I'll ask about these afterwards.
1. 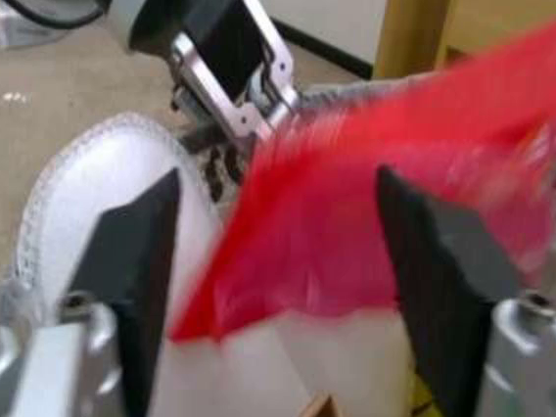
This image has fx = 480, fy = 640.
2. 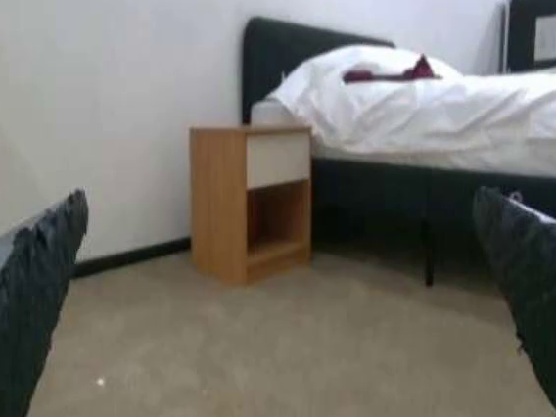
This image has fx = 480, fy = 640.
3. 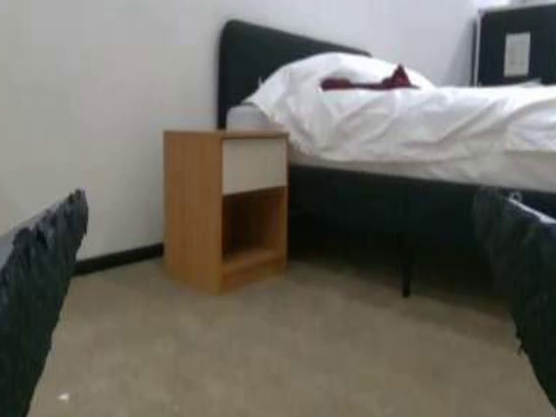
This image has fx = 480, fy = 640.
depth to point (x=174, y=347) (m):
1.332
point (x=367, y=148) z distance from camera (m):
1.862
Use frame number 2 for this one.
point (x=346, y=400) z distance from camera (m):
1.111
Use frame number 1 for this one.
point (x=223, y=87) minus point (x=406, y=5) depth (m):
-0.984
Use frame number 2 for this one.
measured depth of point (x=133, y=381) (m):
1.160
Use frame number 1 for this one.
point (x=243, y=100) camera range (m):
0.236
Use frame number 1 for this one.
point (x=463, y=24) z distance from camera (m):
0.999
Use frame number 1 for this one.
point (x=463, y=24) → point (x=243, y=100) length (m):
0.890
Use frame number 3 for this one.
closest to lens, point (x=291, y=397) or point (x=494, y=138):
point (x=291, y=397)
